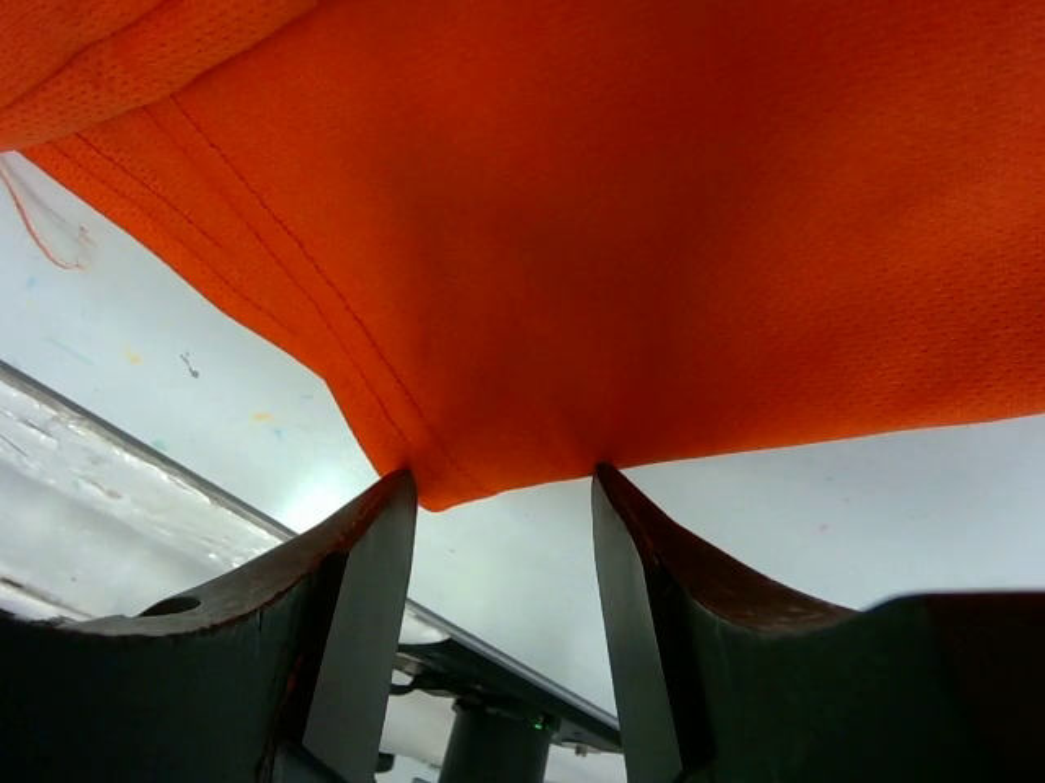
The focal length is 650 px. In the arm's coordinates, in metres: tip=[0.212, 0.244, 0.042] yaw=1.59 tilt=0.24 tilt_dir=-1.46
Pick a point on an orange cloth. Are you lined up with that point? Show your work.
Orange cloth: at (567, 235)
Going straight down, the gripper lands at: (515, 441)
Error right in the image ≈ 0.009 m
Error up in the image ≈ 0.060 m
Image right, in the arm's axes = (cos(yaw), sin(yaw)) = (cos(1.59), sin(1.59)) = (-0.019, 1.000)
Image up, in the arm's axes = (-sin(yaw), cos(yaw)) = (-1.000, -0.019)
Move = error right × image right + error up × image up = 0.009 × (-0.019, 1.000) + 0.060 × (-1.000, -0.019) = (-0.060, 0.008) m
Goal = tip + move = (0.212, 0.244) + (-0.060, 0.008) = (0.152, 0.252) m
Distance to move = √((-0.060)² + 0.008²) = 0.061 m
Lined up (within 0.02 m)? 0.061 ≥ 0.02, so no
